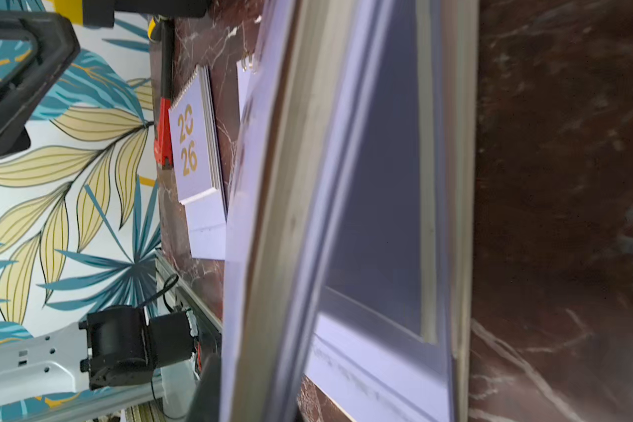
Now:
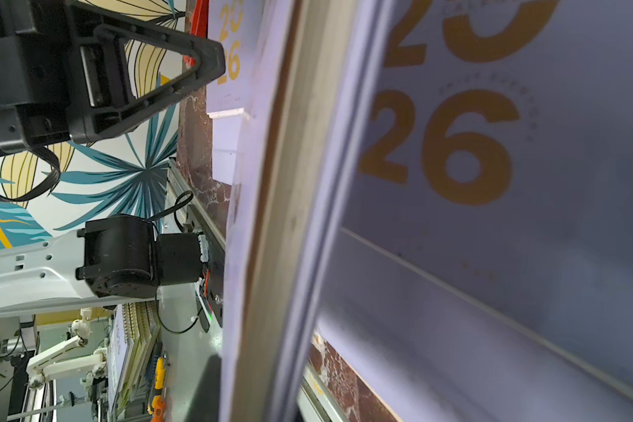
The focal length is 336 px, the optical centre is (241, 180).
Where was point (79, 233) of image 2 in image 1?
[81, 326]
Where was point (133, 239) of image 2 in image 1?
[128, 328]
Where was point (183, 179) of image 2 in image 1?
[169, 264]
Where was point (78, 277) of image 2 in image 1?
[82, 369]
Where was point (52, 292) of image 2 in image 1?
[56, 387]
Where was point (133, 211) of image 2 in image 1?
[127, 304]
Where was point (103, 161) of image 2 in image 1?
[94, 263]
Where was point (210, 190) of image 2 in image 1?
[192, 268]
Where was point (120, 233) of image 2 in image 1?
[117, 325]
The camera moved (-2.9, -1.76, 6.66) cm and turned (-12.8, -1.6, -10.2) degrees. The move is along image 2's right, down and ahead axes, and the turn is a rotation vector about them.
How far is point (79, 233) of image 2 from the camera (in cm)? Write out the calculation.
Same point in image 1: (81, 326)
Lens distortion: small, but non-square pixels can throw off triangulation
Estimated depth: about 39.0 cm
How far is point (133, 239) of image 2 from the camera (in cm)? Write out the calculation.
Same point in image 1: (128, 328)
Lens distortion: small, but non-square pixels can throw off triangulation
Estimated depth: about 39.0 cm
